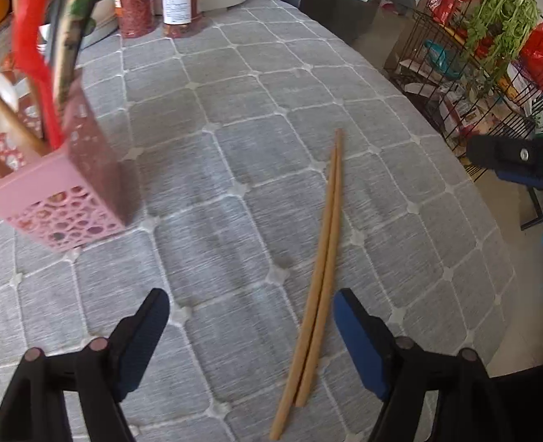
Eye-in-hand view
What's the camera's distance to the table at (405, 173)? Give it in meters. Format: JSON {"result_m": 0.226}
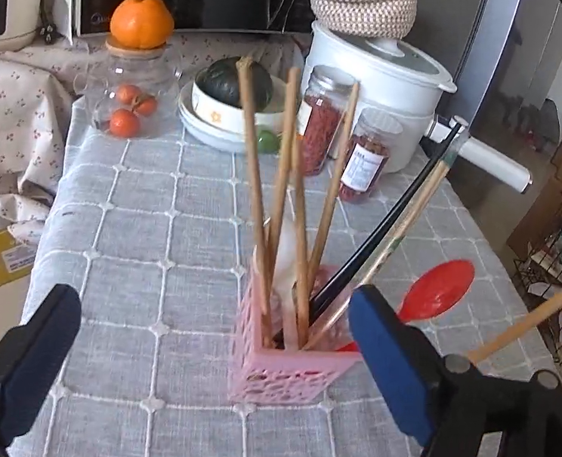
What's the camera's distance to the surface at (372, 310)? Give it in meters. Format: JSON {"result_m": 0.105}
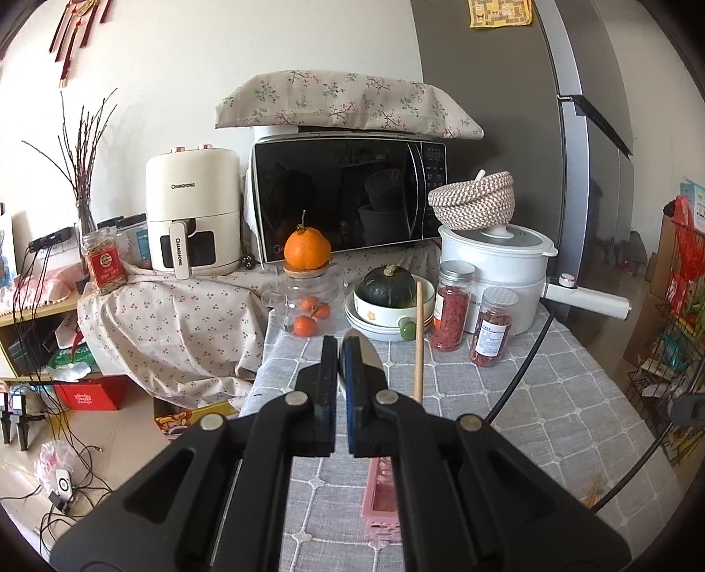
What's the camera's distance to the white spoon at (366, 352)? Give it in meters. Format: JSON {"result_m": 0.104}
